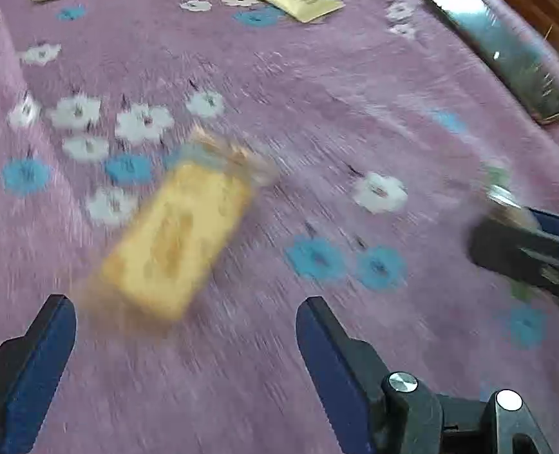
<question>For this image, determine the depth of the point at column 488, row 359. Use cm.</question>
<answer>15.6 cm.</answer>
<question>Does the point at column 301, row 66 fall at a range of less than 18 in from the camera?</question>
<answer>Yes.</answer>
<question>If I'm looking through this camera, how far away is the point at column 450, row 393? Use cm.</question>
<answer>14.6 cm.</answer>
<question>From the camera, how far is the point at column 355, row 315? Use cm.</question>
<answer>15.5 cm.</answer>
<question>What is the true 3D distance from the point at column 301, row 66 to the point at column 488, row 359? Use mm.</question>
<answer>187 mm.</answer>
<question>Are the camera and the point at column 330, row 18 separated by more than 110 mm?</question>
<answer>Yes.</answer>
